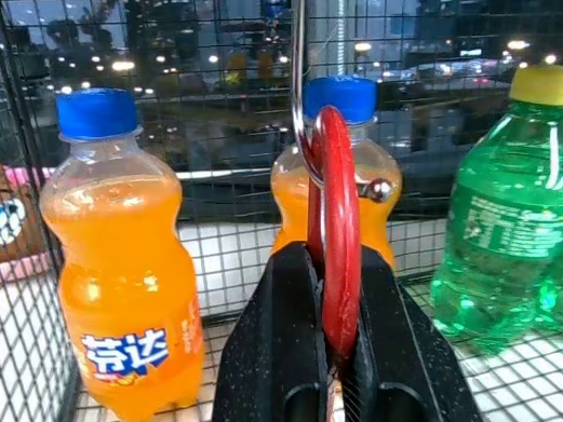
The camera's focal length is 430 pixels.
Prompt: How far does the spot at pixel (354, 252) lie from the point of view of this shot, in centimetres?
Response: Looks like 6.2 centimetres.

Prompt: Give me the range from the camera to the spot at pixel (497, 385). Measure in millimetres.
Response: I'd estimate 240 millimetres.

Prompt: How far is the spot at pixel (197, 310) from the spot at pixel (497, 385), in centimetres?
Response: About 17.7 centimetres.

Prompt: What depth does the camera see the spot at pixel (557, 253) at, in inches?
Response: 9.3 inches.

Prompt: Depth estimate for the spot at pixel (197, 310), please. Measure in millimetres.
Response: About 230 millimetres.

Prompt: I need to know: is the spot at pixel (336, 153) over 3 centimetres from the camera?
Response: Yes.

